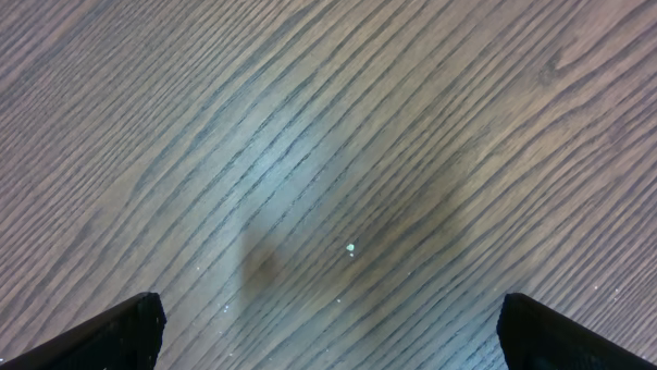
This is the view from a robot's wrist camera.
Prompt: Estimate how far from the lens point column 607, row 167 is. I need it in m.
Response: 0.194

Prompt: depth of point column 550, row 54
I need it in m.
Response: 0.196

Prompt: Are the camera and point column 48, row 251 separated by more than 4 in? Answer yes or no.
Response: yes

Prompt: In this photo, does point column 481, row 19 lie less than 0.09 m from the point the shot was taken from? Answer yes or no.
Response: no

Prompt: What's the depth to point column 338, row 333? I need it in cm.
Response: 19.2

